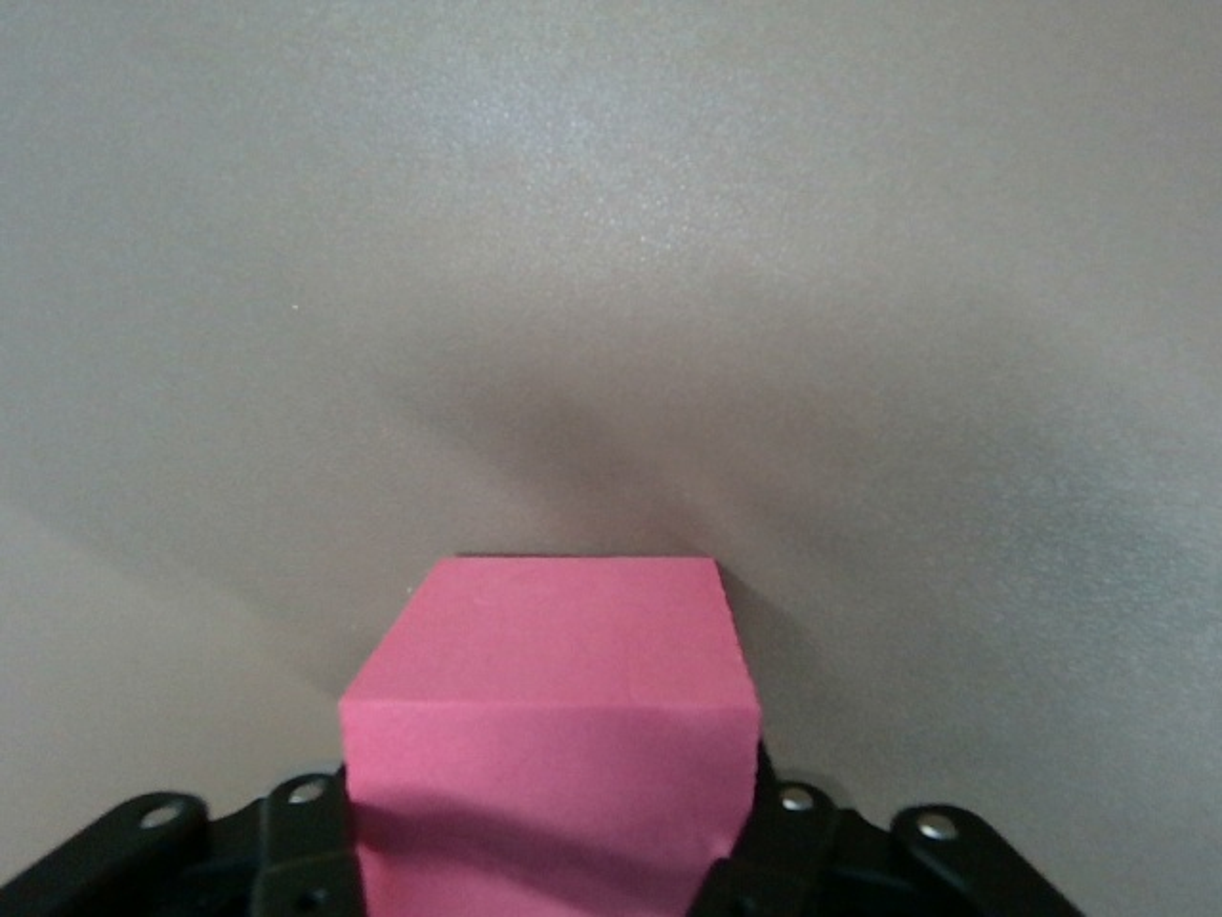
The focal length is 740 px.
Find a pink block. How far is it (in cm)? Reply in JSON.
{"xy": [548, 725], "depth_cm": 10.6}
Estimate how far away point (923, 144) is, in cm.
13.6
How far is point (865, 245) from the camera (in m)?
0.141
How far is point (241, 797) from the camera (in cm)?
18.8
